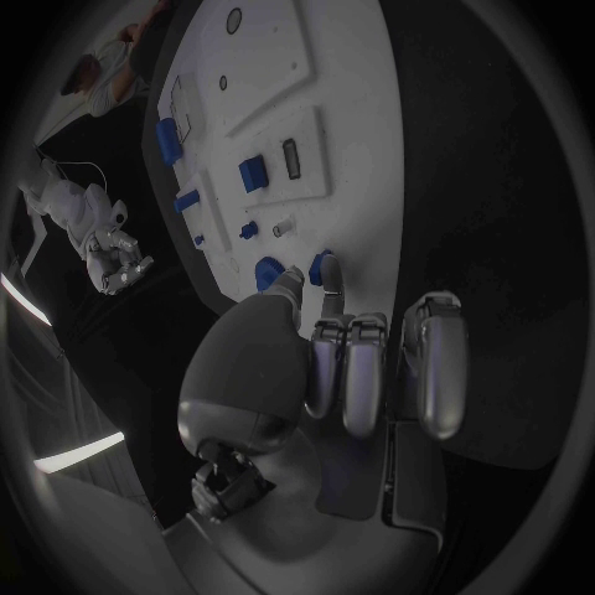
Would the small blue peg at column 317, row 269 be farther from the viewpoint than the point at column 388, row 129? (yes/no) Yes
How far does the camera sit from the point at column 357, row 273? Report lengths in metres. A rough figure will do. 0.14
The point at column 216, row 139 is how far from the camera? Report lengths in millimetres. 153
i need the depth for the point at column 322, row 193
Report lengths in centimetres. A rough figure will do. 11
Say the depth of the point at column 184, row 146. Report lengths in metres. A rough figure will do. 0.20
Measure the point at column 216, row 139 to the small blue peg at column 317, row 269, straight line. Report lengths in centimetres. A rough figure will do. 18
